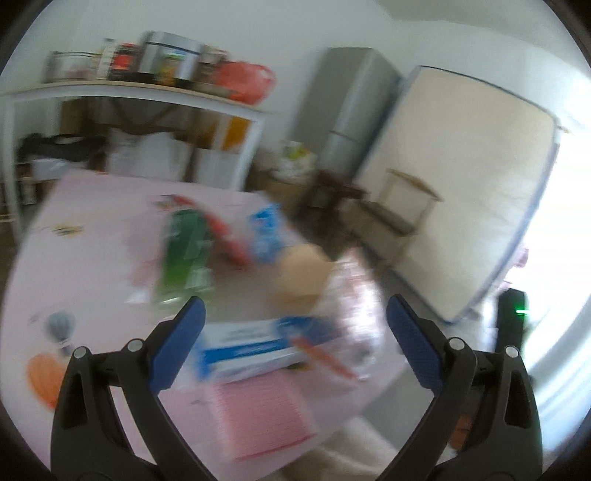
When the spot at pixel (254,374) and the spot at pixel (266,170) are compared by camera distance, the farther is the spot at pixel (266,170).
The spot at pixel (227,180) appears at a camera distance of one hundred sixty-seven centimetres.
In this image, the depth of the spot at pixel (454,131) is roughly one hundred thirty-four centimetres.
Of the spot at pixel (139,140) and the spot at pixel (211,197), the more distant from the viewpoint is the spot at pixel (139,140).
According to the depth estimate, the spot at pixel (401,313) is nine centimetres from the camera.
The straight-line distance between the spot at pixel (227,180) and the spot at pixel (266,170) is thirty-two centimetres.
